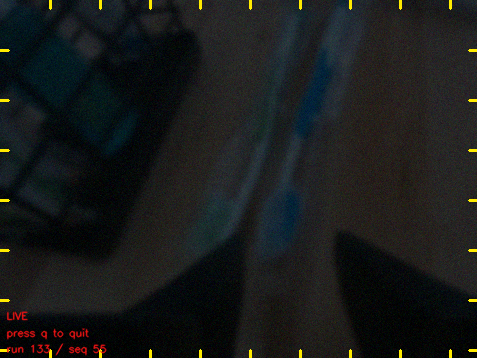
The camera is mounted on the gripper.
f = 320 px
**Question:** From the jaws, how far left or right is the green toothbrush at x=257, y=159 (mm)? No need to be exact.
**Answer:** 13mm to the left to line up with the green toothbrush at x=257, y=159.

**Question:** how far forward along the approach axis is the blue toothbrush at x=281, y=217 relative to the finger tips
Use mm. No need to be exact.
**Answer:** Roughly 26mm.

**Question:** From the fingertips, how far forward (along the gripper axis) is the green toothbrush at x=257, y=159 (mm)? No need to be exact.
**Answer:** 55mm more.

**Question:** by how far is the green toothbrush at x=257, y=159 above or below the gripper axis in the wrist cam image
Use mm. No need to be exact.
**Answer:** Jog 12mm up.

